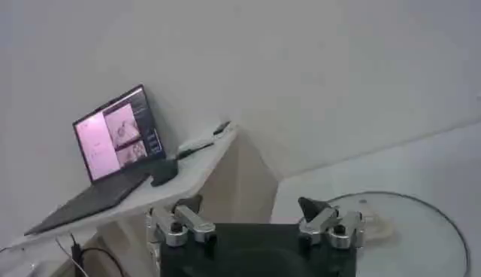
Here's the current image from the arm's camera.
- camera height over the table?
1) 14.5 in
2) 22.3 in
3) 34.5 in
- 1) 14.5 in
